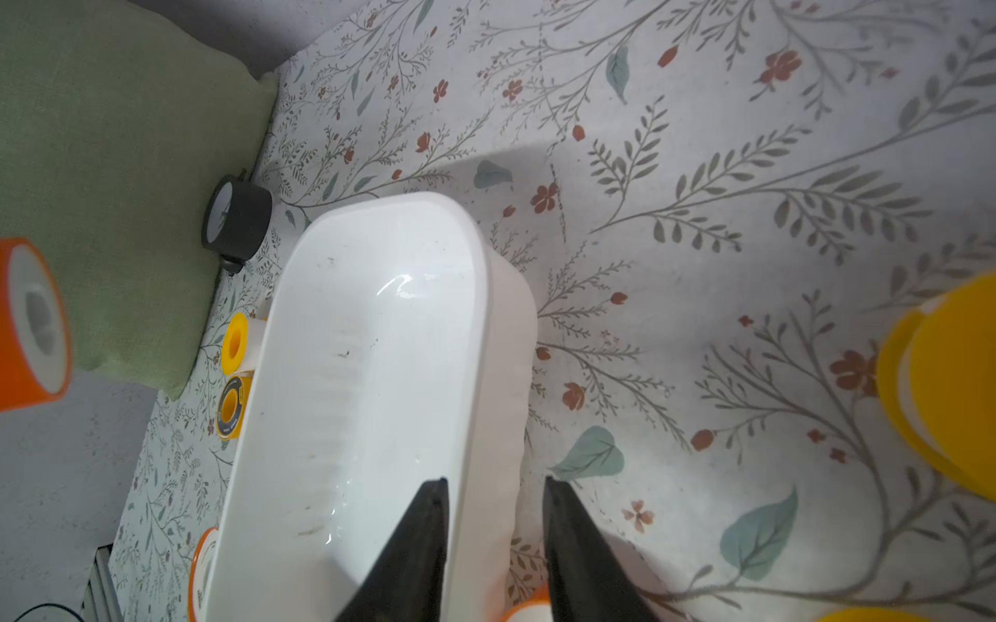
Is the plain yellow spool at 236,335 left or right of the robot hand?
left
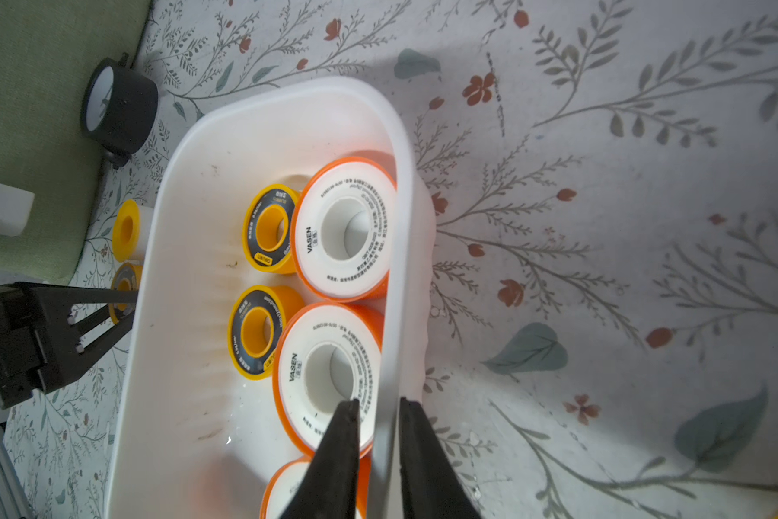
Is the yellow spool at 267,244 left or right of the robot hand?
left
